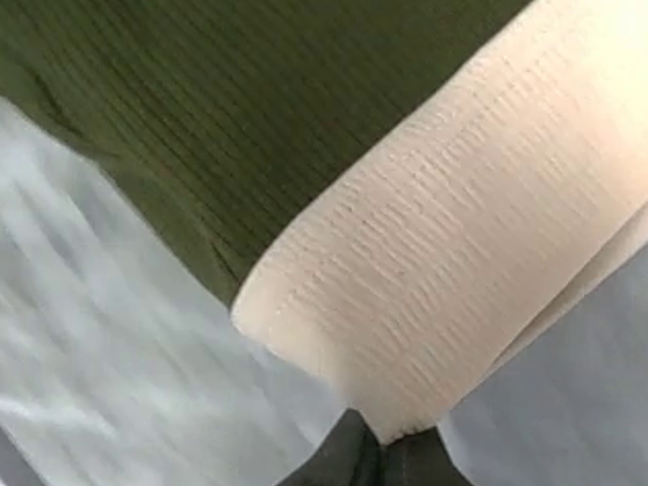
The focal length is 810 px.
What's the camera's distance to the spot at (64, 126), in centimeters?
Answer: approximately 15.0 cm
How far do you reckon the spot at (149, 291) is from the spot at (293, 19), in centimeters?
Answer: approximately 7.1 cm
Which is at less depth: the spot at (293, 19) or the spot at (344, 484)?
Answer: the spot at (344, 484)
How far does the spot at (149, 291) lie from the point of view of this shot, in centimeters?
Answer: approximately 17.9 cm
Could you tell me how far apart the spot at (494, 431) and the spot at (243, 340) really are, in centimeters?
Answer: approximately 6.1 cm
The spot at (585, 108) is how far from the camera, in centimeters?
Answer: approximately 12.6 cm
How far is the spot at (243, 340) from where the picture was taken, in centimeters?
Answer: approximately 18.1 cm
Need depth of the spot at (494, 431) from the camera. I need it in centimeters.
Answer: approximately 18.1 cm
